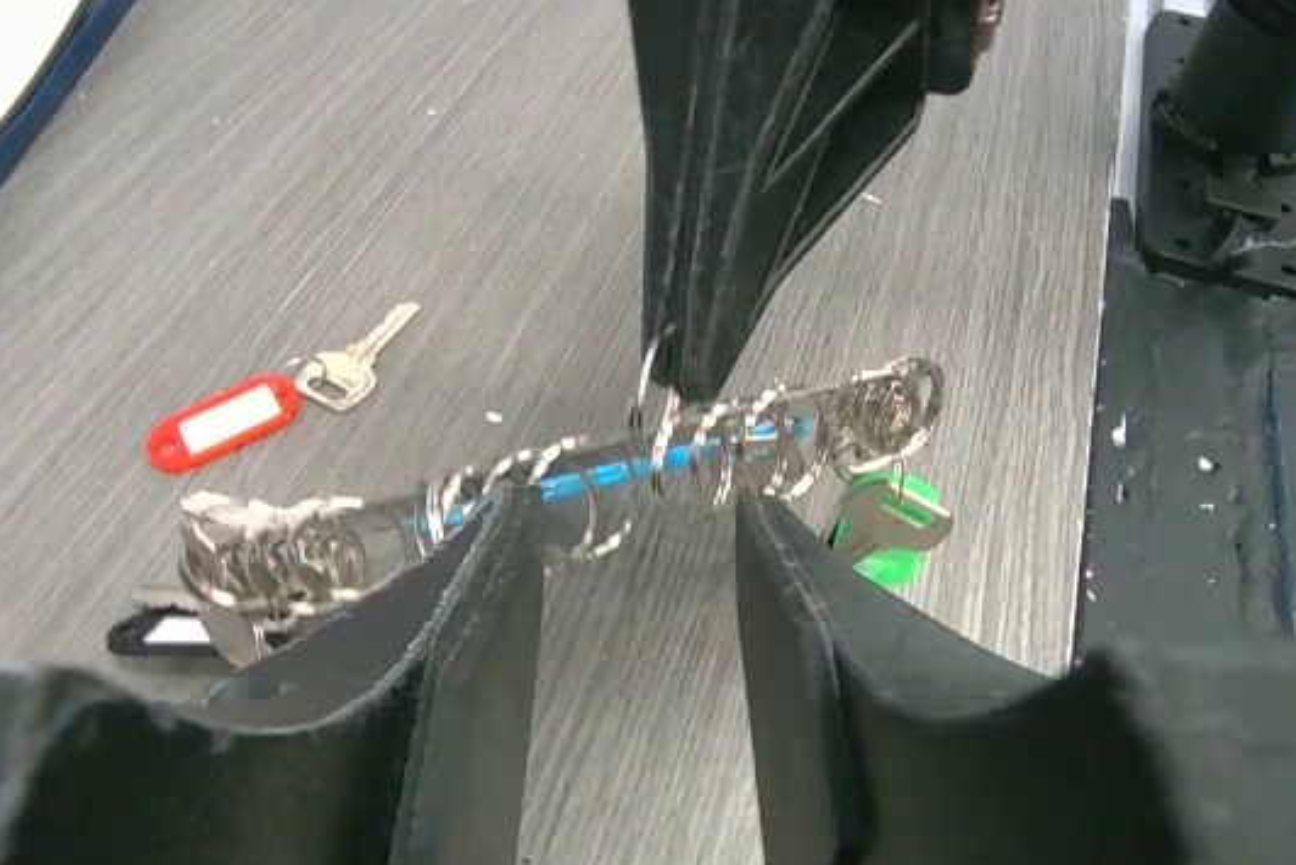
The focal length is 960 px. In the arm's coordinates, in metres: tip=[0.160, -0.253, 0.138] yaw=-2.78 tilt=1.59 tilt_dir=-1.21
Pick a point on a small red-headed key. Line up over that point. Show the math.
Small red-headed key: pixel (259, 405)
Spot straight below the gripper: (634, 783)
Offset right in the picture: about -0.123 m
Offset up in the picture: about 0.116 m
Picture right, in the arm's axes = (cos(yaw), sin(yaw)) = (cos(-2.78), sin(-2.78)) = (-0.935, -0.354)
Picture up, in the arm's axes = (-sin(yaw), cos(yaw)) = (0.354, -0.935)
Move = offset right * picture right + offset up * picture up = -0.123 * (-0.935, -0.354) + 0.116 * (0.354, -0.935) = (0.156, -0.065) m
Target = tip + move = (0.160, -0.253) + (0.156, -0.065) = (0.316, -0.318) m
Length of the move = sqrt(0.156^2 + (-0.065)^2) = 0.169 m
Lined up already (within 0.02 m)? 0.169 >= 0.02, so no
